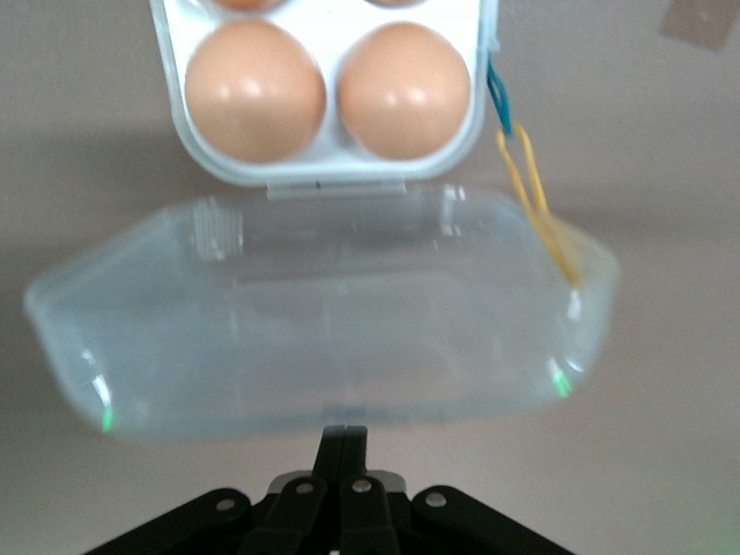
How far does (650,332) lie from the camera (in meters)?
0.240

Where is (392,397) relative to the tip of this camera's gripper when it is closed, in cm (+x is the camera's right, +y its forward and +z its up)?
(2.0, 7.6, 0.1)

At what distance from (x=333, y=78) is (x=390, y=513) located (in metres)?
0.127

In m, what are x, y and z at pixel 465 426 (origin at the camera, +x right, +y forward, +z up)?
(0.053, 0.258, -0.083)

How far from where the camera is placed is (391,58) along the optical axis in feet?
0.426

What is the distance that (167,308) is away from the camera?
20.5 centimetres

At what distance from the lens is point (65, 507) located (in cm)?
25.6

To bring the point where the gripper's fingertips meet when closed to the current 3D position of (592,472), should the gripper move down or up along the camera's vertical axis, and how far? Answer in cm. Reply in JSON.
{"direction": "down", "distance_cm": 6.0}

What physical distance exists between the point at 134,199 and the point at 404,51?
0.413 ft

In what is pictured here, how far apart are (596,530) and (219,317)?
297 millimetres

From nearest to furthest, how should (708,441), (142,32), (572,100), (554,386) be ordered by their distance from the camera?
(142,32) < (572,100) < (554,386) < (708,441)

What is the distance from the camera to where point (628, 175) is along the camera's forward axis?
200 mm

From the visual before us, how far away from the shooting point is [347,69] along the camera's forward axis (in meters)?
0.135

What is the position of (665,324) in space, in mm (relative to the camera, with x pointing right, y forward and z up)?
(157, 239, -22)

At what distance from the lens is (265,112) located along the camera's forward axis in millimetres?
132

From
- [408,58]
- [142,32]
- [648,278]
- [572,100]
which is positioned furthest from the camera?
[648,278]

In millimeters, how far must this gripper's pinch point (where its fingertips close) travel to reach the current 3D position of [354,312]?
71

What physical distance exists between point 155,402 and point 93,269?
0.222 feet

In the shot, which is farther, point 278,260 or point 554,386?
point 554,386

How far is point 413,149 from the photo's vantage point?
5.48 inches

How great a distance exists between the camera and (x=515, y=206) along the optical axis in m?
0.202

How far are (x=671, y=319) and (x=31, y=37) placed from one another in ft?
1.017

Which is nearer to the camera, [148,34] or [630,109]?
[148,34]

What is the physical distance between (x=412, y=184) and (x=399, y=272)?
4.2cm

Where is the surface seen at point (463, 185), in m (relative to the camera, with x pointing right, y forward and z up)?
(0.039, 0.196, 0.042)

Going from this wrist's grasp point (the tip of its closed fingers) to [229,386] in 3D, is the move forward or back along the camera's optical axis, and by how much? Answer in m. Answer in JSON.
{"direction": "forward", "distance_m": 0.053}
